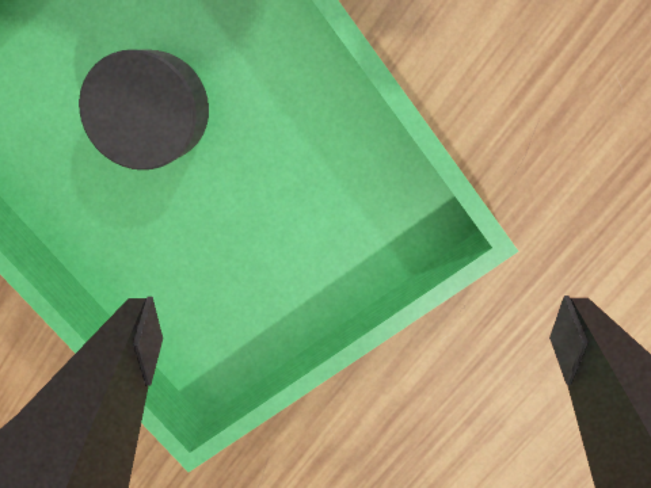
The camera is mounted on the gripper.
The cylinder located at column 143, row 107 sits 22.6 centimetres from the camera.
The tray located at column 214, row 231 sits 26.1 centimetres from the camera.
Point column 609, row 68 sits 23.7 centimetres from the camera.
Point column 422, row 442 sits 28.8 centimetres from the camera.
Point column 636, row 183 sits 24.9 centimetres from the camera.
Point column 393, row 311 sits 24.3 centimetres from the camera.
